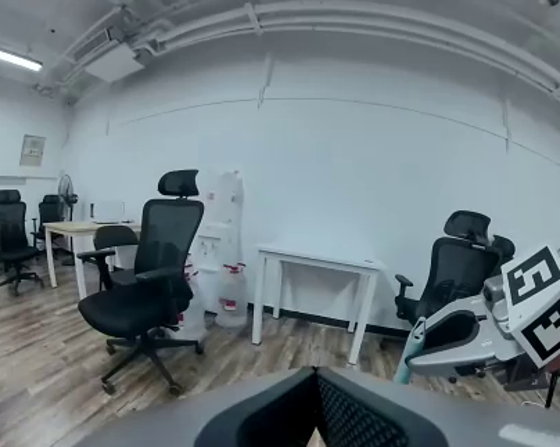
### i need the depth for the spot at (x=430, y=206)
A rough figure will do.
Around 1.6 m

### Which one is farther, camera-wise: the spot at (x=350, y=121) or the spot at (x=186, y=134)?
The spot at (x=186, y=134)

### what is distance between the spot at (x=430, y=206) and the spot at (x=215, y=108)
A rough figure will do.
Around 2.3 m

